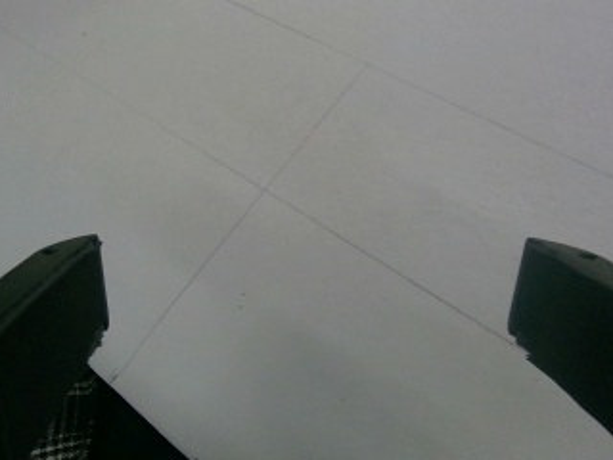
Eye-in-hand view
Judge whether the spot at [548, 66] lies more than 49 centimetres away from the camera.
no
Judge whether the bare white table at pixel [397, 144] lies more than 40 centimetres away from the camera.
no
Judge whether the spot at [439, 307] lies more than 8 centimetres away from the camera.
yes
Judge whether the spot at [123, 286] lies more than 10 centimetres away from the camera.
yes
